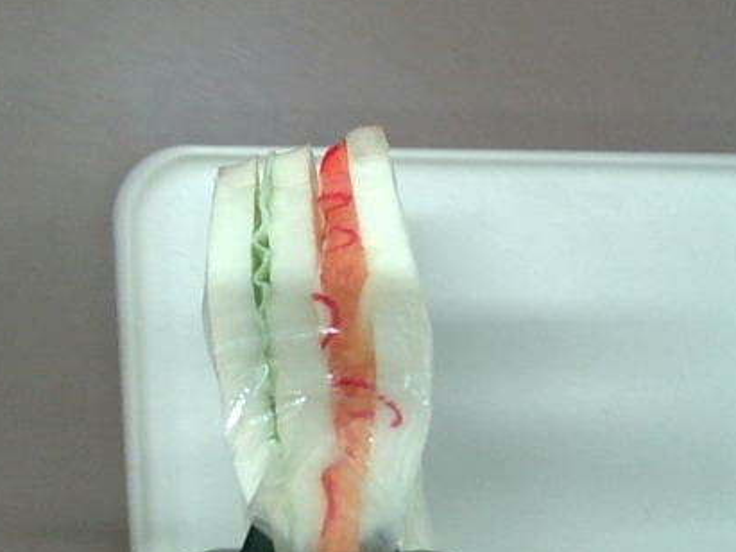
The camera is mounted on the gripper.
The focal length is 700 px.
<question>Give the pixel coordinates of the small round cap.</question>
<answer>No small round cap in this image.</answer>
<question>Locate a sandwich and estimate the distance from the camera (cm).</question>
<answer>(323, 398), 13.5 cm</answer>
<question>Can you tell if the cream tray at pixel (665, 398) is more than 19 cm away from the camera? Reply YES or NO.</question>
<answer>YES.</answer>
